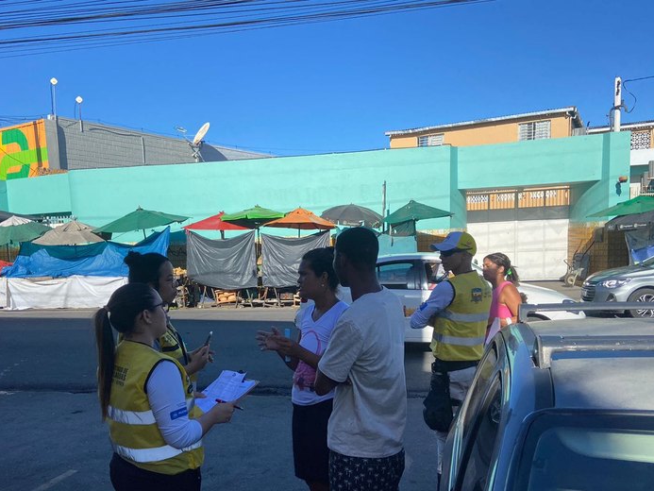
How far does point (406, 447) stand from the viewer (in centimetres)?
448

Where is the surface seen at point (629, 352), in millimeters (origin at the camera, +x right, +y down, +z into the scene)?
(964, 342, 1643)

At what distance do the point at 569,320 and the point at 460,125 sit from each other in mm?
22751

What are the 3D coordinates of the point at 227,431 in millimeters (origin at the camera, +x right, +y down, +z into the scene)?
(-988, 1855, 4940)

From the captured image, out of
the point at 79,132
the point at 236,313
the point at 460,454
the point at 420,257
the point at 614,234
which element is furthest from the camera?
the point at 79,132

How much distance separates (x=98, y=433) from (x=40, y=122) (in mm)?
22785

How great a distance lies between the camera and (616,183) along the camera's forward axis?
621 inches

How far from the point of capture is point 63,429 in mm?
5104

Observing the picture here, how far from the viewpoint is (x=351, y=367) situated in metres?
2.20

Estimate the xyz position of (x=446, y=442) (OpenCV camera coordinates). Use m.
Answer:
(0.60, 0.99, 2.55)

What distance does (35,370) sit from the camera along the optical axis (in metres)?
7.49

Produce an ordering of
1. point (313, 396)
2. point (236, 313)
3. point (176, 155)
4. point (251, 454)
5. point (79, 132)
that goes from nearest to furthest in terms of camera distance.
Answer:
point (313, 396) < point (251, 454) < point (236, 313) < point (79, 132) < point (176, 155)

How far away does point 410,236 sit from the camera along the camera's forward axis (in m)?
15.4

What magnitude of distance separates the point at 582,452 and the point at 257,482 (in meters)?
3.08

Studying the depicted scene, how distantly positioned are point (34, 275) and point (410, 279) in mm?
12236

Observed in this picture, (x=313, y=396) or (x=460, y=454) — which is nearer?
(x=460, y=454)

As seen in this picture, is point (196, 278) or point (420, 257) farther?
point (196, 278)

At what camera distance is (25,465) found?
168 inches

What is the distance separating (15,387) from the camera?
21.9ft

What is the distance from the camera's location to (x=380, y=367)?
87.1 inches

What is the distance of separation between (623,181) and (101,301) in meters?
16.2

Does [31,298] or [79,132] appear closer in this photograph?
[31,298]

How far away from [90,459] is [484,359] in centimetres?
363
